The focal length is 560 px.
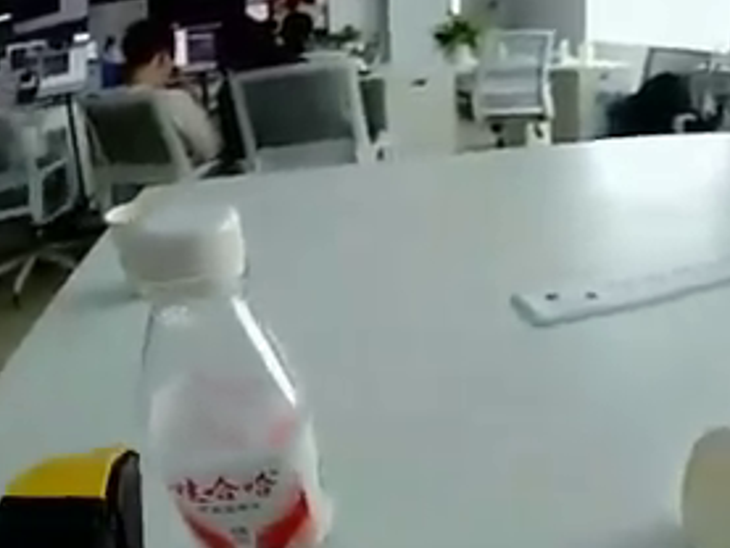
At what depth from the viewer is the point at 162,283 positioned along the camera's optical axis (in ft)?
0.468

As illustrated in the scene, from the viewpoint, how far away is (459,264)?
531mm

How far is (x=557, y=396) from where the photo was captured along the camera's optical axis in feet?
1.085

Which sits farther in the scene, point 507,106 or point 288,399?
point 507,106

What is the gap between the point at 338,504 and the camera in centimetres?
27.1

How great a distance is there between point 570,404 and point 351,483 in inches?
5.58

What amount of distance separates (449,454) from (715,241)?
0.416 m

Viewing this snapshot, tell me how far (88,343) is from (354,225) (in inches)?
13.26

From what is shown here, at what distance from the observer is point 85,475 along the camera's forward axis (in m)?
0.095

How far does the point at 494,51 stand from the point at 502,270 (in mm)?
2790

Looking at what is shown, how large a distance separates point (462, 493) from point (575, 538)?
6.3 centimetres

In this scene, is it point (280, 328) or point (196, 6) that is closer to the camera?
point (280, 328)

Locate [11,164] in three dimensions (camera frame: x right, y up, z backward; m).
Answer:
(-1.692, 0.458, -2.217)

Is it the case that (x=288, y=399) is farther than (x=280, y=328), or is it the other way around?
(x=280, y=328)

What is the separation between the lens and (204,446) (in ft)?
0.499

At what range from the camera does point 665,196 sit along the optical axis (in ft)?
2.166

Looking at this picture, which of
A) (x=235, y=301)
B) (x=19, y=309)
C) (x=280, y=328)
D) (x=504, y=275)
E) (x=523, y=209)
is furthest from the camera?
(x=19, y=309)

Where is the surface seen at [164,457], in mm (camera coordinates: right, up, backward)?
(-62, -56, -157)

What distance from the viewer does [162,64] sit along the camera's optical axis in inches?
73.53

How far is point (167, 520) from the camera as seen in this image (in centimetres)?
26.4

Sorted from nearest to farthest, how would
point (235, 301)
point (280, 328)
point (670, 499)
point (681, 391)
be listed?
point (235, 301) → point (670, 499) → point (681, 391) → point (280, 328)

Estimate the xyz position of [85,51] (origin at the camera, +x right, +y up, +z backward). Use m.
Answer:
(-1.652, 1.212, -2.733)

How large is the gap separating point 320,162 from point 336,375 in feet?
5.180
